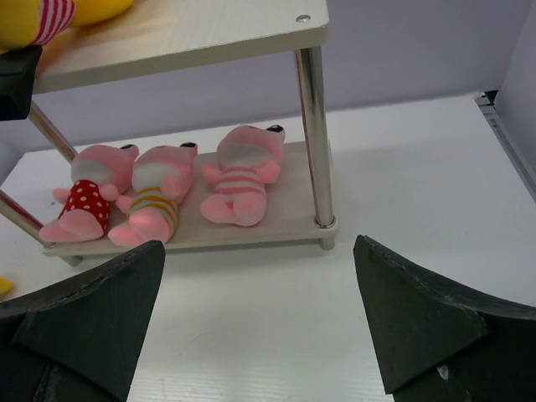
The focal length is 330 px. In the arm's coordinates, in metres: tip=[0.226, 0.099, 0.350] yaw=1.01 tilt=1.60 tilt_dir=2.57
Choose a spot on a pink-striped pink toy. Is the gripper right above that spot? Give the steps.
Pink-striped pink toy: pixel (249, 151)
Going straight down, the gripper lands at: (325, 400)
Gap right in the image ≈ -0.060 m
Gap up in the image ≈ 0.295 m
Image right, in the arm's axes = (cos(yaw), sin(yaw)) = (cos(1.01), sin(1.01)) = (0.532, 0.847)
Image up, in the arm's axes = (-sin(yaw), cos(yaw)) = (-0.847, 0.532)
Move = gap right × image right + gap up × image up = -0.060 × (0.532, 0.847) + 0.295 × (-0.847, 0.532) = (-0.282, 0.106) m
Target = tip + move = (0.226, 0.099) + (-0.282, 0.106) = (-0.056, 0.205) m
Length of the move = √((-0.282)² + 0.106²) = 0.301 m
Lined up (within 0.02 m)? 0.301 ≥ 0.02, so no
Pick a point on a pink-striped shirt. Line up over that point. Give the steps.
Pink-striped shirt: pixel (56, 12)
Going straight down, the gripper lands at: (325, 400)
Gap right in the image ≈ -0.159 m
Gap up in the image ≈ 0.213 m
Image right, in the arm's axes = (cos(yaw), sin(yaw)) = (cos(1.01), sin(1.01)) = (0.532, 0.847)
Image up, in the arm's axes = (-sin(yaw), cos(yaw)) = (-0.847, 0.532)
Move = gap right × image right + gap up × image up = -0.159 × (0.532, 0.847) + 0.213 × (-0.847, 0.532) = (-0.265, -0.021) m
Target = tip + move = (0.226, 0.099) + (-0.265, -0.021) = (-0.039, 0.078) m
Length of the move = √((-0.265)² + (-0.021)²) = 0.266 m
Lined up before moving (within 0.02 m)? 0.266 ≥ 0.02, so no
